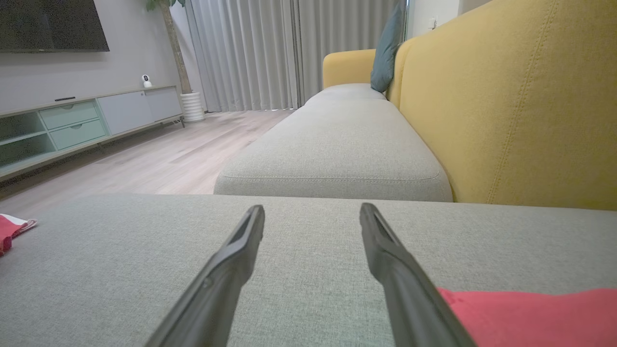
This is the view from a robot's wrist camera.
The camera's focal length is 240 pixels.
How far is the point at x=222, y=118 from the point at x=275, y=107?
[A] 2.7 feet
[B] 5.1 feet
A

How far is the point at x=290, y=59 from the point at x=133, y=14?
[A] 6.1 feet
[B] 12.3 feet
A

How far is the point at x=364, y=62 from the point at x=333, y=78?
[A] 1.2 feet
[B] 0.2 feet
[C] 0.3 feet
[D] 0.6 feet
A

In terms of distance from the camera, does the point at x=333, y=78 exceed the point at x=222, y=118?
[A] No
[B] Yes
A

